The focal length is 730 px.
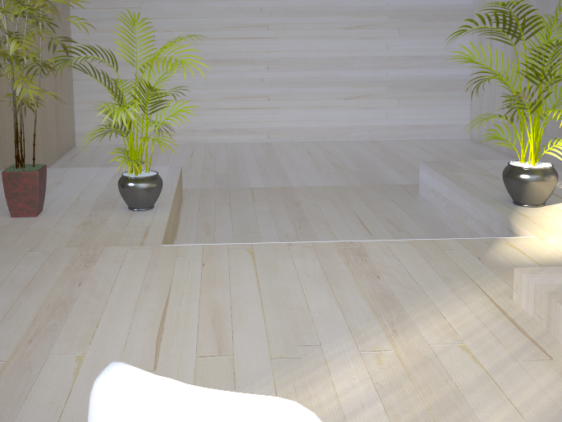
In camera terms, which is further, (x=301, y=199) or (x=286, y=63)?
(x=286, y=63)

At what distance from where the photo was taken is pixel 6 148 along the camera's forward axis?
18.0 ft

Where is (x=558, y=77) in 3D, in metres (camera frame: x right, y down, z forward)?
(1.47, -0.71, 3.87)

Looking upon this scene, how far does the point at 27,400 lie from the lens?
82.0 inches

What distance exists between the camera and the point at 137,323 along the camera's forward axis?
2.61 metres

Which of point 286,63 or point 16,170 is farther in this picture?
point 286,63

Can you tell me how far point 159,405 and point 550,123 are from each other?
6.33 m

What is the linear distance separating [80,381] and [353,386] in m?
0.80

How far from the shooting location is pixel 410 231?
186 inches

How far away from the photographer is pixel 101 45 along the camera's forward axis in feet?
26.0

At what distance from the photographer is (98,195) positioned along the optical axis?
454 cm

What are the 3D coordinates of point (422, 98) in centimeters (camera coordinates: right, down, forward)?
(163, -130, 839)

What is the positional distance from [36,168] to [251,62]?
4511 mm

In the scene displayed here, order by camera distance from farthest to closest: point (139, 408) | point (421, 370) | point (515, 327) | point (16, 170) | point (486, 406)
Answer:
point (16, 170), point (515, 327), point (421, 370), point (486, 406), point (139, 408)

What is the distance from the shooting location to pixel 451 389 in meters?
2.17

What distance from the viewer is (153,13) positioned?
25.9 ft

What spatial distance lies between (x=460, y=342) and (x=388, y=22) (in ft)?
20.5

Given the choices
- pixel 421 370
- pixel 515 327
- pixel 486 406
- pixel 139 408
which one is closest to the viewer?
pixel 139 408

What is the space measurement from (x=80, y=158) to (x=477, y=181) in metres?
4.14

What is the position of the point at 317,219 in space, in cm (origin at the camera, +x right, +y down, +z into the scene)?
(24, 5, 501)

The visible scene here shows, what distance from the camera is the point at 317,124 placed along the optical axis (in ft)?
27.4

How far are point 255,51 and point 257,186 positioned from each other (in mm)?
2622

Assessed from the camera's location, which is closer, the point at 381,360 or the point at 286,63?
the point at 381,360
